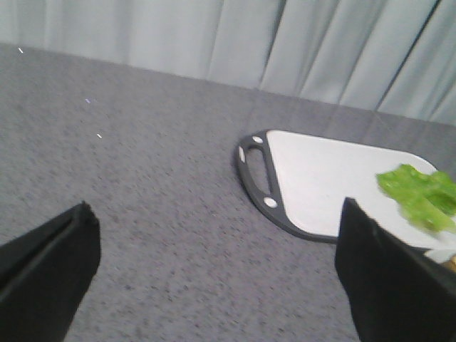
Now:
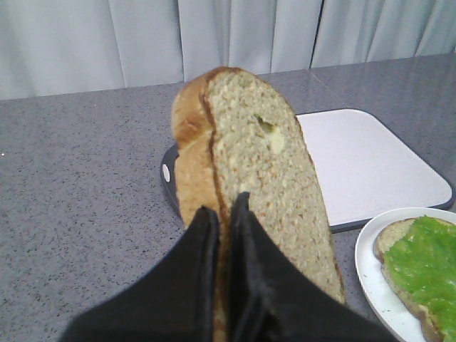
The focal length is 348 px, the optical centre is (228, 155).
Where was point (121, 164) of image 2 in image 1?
[197, 138]
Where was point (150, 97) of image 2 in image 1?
[227, 94]
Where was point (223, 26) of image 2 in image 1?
[310, 50]
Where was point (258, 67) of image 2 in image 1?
[329, 96]
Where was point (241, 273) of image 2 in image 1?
on the gripper
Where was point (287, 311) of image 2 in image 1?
on the gripper
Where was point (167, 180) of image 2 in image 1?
[242, 160]
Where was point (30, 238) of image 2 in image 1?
[114, 172]
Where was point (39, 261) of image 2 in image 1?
[120, 192]
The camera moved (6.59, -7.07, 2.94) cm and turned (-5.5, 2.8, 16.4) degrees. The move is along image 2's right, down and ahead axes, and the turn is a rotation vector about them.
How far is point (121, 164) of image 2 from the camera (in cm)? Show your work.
Match in image 1: (197, 138)
Lens distortion: small
Without the rotation = (197, 138) rotated by (5.5, -2.8, -16.4) degrees = (171, 117)
Shift in x = 171 - 121 = 50 px
Pixels from centre = 171 - 228 = -57 px
Depth = (focal length · move right - pixels from centre · move ahead) / shift = (348 · 6.59 - (-57) · 2.94) / 50 = (2293.32 - (-167.58)) / 50 = 2460.9 / 50 = 49.2 cm
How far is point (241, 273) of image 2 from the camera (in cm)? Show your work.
Match in image 1: it moves with the camera, so can't triangulate
Depth by eye ≈ 9.1 cm
